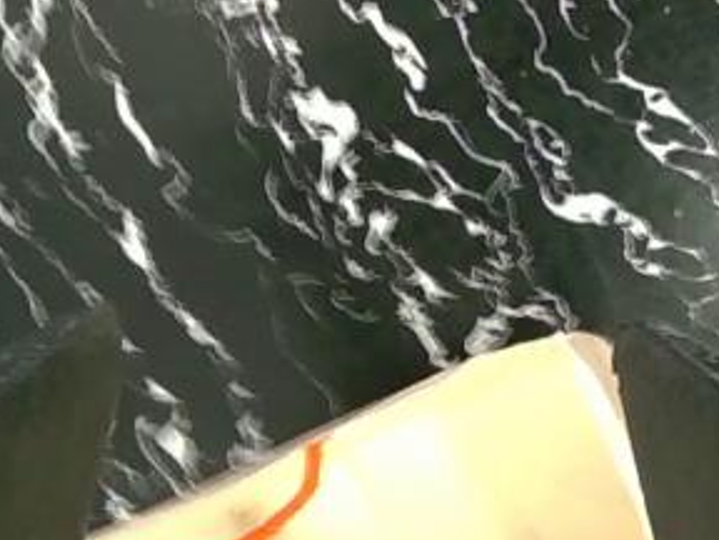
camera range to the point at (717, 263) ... 18 in
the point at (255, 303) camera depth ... 20 in
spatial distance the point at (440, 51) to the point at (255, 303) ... 6 in
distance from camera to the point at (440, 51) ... 19 in
